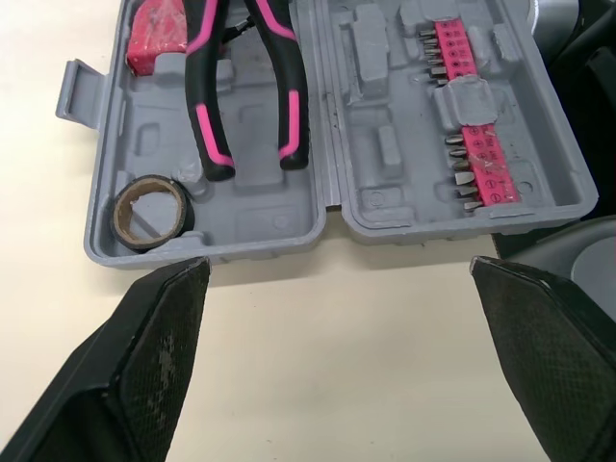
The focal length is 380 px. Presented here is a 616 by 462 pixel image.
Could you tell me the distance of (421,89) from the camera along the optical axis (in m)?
0.22

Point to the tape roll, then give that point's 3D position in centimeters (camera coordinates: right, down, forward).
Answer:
(148, 211), at (-8.5, -1.1, 19.6)

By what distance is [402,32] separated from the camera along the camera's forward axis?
0.755 ft

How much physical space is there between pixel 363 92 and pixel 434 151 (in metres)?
0.05

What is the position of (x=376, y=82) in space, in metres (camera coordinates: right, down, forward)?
(0.036, -0.084, 0.212)

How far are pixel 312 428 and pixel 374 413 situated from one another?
0.03m

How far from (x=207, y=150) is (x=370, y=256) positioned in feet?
0.30

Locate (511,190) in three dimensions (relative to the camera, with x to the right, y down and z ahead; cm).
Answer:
(9.7, -2.0, 18.3)

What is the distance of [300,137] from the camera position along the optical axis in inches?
6.02

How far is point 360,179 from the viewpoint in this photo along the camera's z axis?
0.644 ft

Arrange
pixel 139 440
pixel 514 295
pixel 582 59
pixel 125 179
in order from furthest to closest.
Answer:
pixel 582 59 > pixel 125 179 > pixel 514 295 > pixel 139 440

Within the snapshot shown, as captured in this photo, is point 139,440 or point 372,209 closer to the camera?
point 139,440

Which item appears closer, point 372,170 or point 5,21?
point 372,170

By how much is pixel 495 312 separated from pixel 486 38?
0.654 ft

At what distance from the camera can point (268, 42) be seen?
0.16 m

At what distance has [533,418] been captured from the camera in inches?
2.95

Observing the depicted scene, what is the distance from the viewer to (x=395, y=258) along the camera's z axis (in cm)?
19.0

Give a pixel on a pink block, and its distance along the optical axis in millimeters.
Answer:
(154, 47), 228 millimeters

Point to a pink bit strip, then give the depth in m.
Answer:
(487, 157), 0.190 m

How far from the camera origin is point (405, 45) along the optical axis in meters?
0.23
